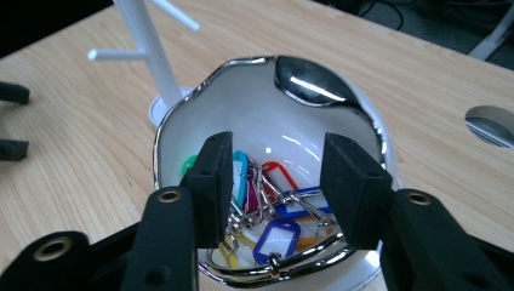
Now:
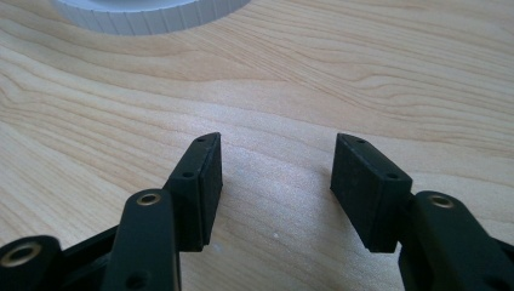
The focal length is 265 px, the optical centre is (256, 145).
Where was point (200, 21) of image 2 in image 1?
out of view
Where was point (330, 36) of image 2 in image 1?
out of view
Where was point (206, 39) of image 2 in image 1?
out of view
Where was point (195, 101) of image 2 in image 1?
out of view
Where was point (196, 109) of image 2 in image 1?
out of view
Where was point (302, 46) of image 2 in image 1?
out of view
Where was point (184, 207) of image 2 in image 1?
on the gripper
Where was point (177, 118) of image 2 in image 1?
out of view
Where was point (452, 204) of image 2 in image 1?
on the gripper
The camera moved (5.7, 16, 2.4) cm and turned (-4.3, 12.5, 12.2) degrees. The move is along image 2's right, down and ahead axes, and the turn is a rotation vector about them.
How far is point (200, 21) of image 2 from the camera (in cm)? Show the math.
In image 1: out of view, so can't triangulate
Depth by eye ≈ 16.1 cm
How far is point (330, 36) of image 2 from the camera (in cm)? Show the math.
In image 1: out of view, so can't triangulate
Depth by eye ≈ 15.5 cm
